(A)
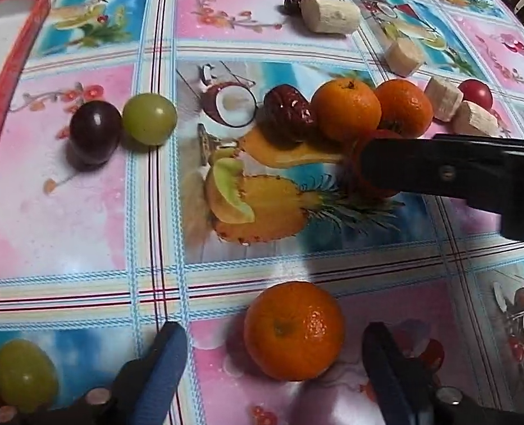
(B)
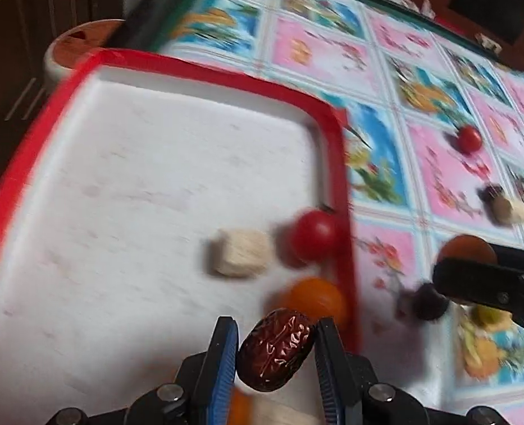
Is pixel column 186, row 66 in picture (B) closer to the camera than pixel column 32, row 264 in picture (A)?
No.
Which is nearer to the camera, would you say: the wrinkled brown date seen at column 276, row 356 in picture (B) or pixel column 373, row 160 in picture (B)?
The wrinkled brown date seen at column 276, row 356 in picture (B).
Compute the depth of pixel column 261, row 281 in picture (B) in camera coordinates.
19.9 centimeters.
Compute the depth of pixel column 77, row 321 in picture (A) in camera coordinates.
11.8 centimeters.
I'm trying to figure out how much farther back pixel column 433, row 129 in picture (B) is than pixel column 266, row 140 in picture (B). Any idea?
8.0 centimeters.
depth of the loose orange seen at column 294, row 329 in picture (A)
10.4 centimeters.
